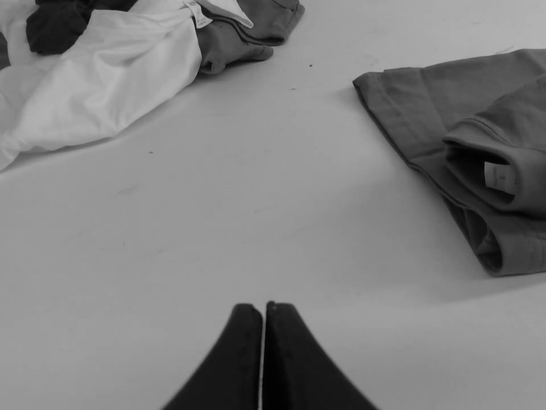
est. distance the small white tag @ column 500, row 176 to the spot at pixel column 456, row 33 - 0.287 meters
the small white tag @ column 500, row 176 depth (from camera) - 0.274 meters
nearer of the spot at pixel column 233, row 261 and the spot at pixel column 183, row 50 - The spot at pixel column 233, row 261
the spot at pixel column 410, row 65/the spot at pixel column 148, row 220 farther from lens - The spot at pixel column 410, row 65
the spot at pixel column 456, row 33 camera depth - 0.510 meters
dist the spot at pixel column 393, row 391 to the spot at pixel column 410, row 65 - 0.323 meters
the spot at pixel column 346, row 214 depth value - 0.326 meters
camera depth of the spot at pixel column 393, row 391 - 0.233 meters
